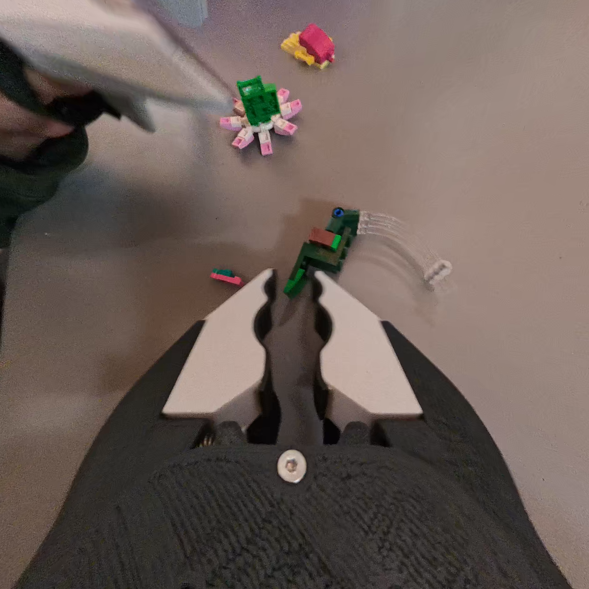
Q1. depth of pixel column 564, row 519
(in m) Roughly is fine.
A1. 0.11 m

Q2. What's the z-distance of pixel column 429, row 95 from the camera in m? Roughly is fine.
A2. 0.18 m

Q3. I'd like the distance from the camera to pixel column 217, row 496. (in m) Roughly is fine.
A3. 0.05 m

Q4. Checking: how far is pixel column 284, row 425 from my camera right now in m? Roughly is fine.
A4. 0.14 m

